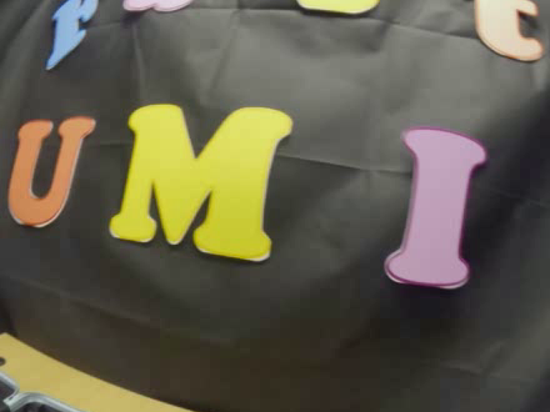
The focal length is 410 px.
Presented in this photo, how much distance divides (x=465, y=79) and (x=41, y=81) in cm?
106.3

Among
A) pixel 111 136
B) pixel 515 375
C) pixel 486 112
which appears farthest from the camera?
pixel 111 136

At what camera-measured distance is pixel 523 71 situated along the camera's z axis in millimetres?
703

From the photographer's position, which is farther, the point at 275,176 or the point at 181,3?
the point at 181,3

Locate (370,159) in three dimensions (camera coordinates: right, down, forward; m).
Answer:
(0.169, -0.100, 0.702)

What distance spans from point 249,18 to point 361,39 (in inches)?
10.45

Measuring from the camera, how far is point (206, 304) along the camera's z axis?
2.322 ft

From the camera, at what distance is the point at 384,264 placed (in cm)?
64.8

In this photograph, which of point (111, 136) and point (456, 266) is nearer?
point (456, 266)

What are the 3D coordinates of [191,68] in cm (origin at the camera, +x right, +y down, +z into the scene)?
(-19.1, -35.7, 83.6)

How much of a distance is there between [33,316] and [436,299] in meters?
0.907

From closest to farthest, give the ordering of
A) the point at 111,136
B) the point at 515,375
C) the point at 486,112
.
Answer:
the point at 515,375 < the point at 486,112 < the point at 111,136

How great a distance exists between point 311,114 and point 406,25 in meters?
0.348

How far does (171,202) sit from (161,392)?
1.424 feet

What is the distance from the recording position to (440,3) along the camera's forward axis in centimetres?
79.2

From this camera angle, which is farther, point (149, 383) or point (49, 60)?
point (49, 60)

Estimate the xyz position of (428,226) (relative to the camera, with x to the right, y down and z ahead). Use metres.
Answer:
(0.260, 0.034, 0.644)

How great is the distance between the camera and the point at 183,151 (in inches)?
30.77

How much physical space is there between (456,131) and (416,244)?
0.264 meters

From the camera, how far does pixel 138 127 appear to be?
812 millimetres

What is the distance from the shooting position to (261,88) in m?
0.791

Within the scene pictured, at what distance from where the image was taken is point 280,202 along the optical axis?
0.722 meters

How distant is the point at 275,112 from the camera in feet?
2.528
